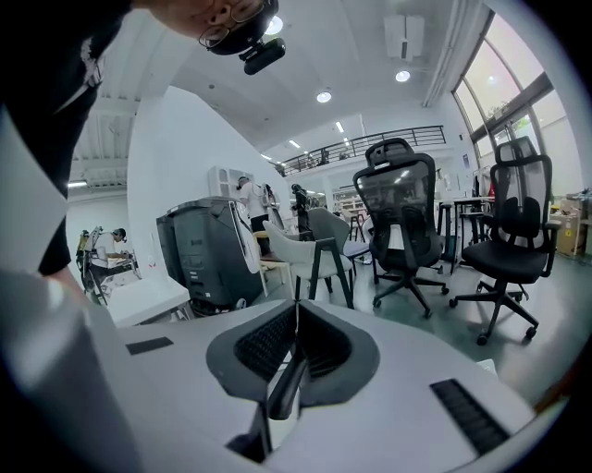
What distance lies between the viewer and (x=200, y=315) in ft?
3.405

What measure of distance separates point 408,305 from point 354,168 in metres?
5.191

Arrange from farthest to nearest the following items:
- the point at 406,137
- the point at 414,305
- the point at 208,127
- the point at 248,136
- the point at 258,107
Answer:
the point at 248,136 → the point at 258,107 → the point at 406,137 → the point at 208,127 → the point at 414,305

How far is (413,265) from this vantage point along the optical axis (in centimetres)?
66.4

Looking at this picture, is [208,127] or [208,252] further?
[208,127]

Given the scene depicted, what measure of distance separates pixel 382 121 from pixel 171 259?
7180mm

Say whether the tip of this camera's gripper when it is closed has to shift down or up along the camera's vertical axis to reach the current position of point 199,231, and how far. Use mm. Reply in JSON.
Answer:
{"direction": "up", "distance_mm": 76}

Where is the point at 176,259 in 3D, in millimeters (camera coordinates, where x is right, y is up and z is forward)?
(-1312, -271, 1236)

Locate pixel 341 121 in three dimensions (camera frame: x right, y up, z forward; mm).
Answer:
(1988, 4976, 5002)

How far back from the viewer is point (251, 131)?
5776mm

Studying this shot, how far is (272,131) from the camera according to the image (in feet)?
19.415

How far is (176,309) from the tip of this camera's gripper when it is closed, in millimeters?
802

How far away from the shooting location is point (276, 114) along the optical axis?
4909mm

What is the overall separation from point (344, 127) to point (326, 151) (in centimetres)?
152.2

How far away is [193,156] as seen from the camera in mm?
1937

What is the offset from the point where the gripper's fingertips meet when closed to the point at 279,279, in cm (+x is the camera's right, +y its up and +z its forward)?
(-20.8, -52.6, 162.9)

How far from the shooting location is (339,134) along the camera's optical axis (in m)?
5.708

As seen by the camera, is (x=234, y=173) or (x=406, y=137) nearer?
(x=234, y=173)

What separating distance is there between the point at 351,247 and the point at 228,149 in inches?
127.13

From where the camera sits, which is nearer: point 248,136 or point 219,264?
point 219,264

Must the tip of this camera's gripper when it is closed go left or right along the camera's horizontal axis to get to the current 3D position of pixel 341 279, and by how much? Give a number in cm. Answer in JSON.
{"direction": "right", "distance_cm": 27.1}

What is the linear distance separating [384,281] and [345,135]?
23.121ft

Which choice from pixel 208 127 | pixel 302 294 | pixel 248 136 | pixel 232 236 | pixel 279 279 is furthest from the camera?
pixel 248 136

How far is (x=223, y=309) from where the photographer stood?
1008 mm

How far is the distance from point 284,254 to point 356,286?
0.924 metres

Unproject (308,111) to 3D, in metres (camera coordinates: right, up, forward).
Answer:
(0.495, 5.122, 4.685)

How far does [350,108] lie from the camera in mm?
4194
